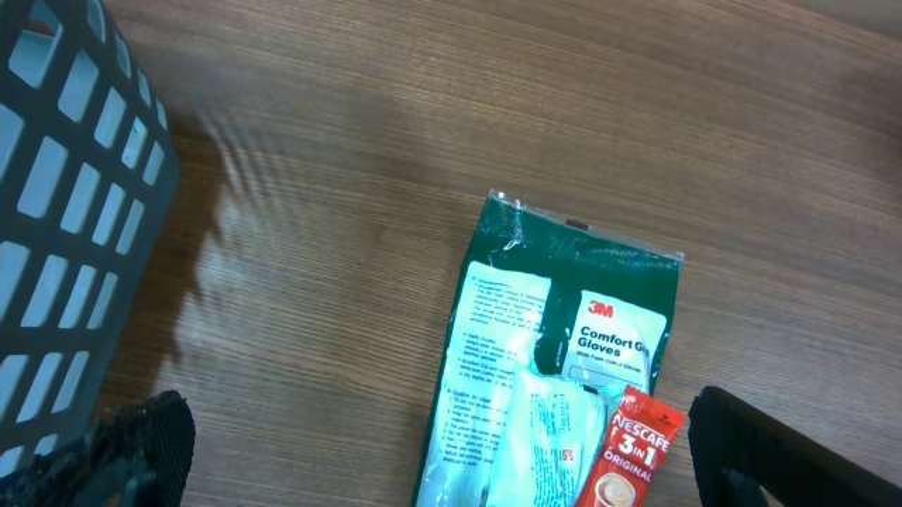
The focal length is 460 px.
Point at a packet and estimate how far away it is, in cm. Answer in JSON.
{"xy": [646, 423], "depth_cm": 23.2}
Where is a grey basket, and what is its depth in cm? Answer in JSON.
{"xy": [89, 162], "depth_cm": 17.6}
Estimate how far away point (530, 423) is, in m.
0.235
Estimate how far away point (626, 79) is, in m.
0.343
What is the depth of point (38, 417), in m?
0.184
